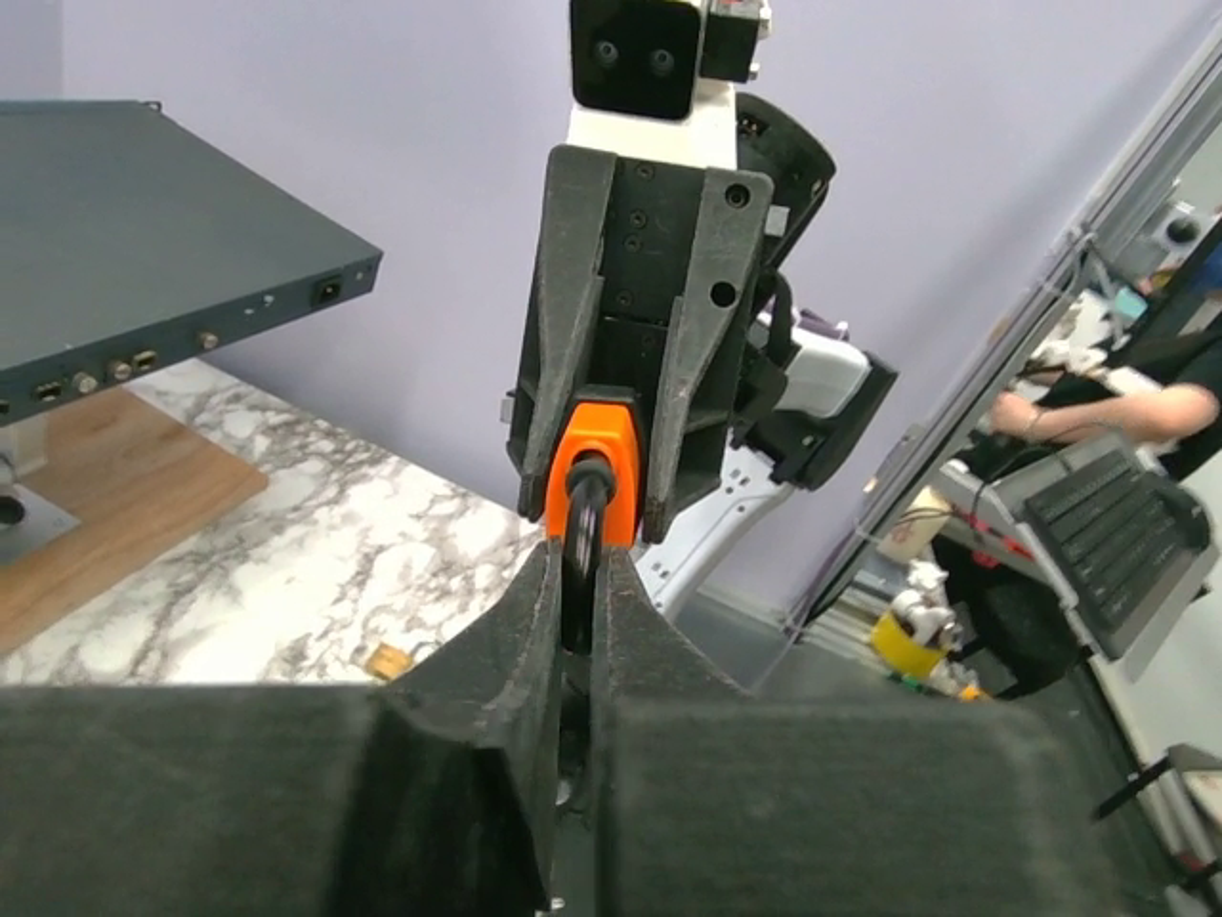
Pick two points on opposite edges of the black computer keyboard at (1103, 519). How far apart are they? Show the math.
Real span ≈ 13.4 cm
Opposite edges: (1075, 469), (1147, 598)
Span in pixels = √((1147 − 1075)² + (598 − 469)²) = 148 px
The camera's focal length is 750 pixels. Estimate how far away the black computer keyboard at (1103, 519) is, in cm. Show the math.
Distance from the camera = focal length × real span ÷ span in pixels = 750 × 13.4 ÷ 148 = 67.9 cm
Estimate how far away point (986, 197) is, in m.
0.713
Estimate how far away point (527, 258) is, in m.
0.834
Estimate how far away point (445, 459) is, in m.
0.994
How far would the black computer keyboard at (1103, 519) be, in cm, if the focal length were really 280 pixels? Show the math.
Distance from the camera = focal length × real span ÷ span in pixels = 280 × 13.4 ÷ 148 = 25.4 cm
